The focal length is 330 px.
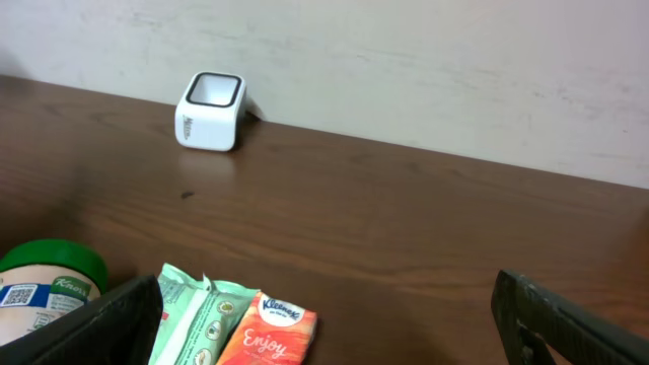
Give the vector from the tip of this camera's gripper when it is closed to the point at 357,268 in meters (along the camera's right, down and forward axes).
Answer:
(0.036, 0.053, 0.236)

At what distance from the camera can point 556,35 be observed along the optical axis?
479 mm

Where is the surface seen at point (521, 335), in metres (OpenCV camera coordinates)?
(0.051, 0.039, 0.083)

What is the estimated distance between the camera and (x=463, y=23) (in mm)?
488

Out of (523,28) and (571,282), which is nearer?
(571,282)

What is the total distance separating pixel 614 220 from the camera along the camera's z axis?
0.477m

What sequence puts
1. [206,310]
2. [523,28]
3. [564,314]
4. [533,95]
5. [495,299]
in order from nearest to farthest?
1. [564,314]
2. [495,299]
3. [206,310]
4. [523,28]
5. [533,95]

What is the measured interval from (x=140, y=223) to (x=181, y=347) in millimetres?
177

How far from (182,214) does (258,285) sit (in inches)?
5.17

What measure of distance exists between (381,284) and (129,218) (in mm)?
271

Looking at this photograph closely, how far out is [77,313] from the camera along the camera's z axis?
69mm

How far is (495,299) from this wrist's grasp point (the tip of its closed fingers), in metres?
0.051

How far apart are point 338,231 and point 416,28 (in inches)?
13.38

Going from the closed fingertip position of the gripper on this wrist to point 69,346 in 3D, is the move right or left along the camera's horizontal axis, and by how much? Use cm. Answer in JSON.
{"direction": "left", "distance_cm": 4.8}

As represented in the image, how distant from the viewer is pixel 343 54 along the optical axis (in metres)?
0.535

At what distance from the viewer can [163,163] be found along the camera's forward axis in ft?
1.464

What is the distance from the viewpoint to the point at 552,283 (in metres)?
0.347

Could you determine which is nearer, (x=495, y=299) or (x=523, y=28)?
(x=495, y=299)

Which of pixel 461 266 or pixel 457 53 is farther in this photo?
pixel 457 53

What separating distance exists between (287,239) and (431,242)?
0.543ft

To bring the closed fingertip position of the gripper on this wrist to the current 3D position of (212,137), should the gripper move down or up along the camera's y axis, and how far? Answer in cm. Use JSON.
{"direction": "up", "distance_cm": 9.9}

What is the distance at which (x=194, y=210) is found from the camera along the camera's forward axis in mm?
374

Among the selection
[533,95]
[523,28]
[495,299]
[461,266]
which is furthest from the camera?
[533,95]

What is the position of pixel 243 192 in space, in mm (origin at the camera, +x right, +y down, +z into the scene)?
(-98, 14, 415)

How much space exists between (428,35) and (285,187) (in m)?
0.320

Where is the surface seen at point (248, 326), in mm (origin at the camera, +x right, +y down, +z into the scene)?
(-50, 100, 225)

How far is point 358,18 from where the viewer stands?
0.506 metres
